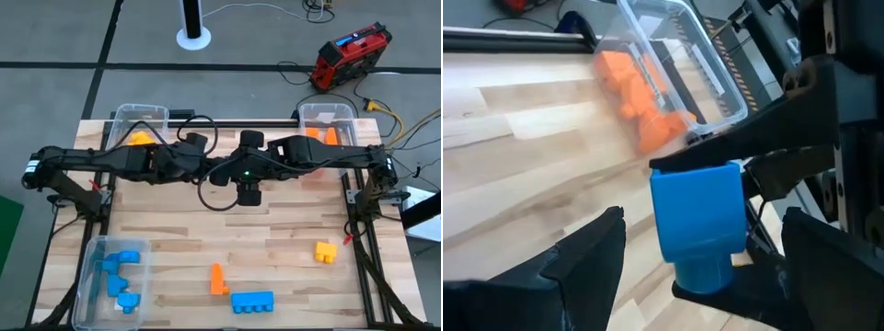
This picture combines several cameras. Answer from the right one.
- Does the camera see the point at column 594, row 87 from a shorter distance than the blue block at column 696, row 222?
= No
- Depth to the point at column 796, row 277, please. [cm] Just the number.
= 9.2
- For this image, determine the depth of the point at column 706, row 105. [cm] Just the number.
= 60.3
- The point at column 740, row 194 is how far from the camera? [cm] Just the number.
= 10.2
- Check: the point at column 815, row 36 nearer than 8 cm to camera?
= No
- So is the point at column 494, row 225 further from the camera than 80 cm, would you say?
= No
